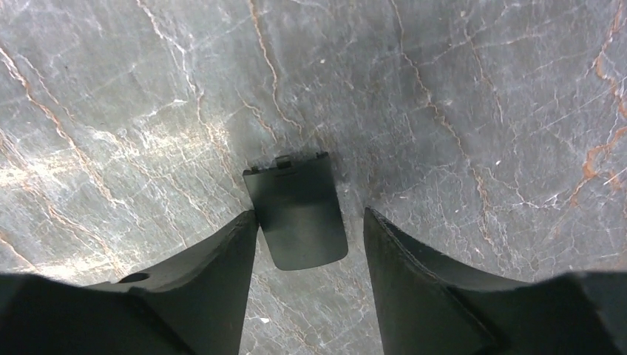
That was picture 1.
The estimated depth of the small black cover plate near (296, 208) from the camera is 14.2cm.
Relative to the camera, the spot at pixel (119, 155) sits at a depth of 13.7cm.
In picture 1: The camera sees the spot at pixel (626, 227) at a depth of 16.5cm.
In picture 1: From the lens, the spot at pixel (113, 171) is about 14.0cm away.
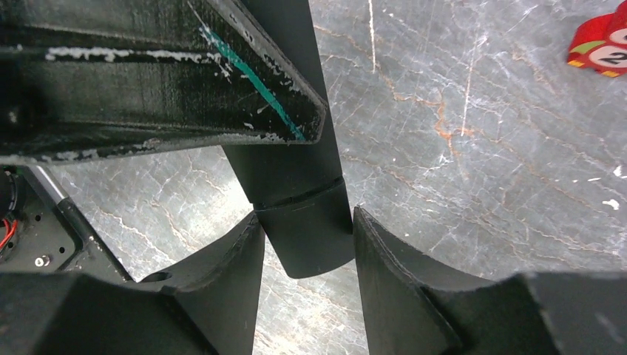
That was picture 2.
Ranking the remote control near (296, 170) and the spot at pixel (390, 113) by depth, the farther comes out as the spot at pixel (390, 113).
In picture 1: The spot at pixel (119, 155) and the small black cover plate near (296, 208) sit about 8.0cm from each other.
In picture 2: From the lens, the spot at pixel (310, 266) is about 15.1cm away.
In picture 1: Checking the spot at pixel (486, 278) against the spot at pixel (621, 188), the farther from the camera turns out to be the spot at pixel (621, 188).
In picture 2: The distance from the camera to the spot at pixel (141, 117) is 8.1cm.
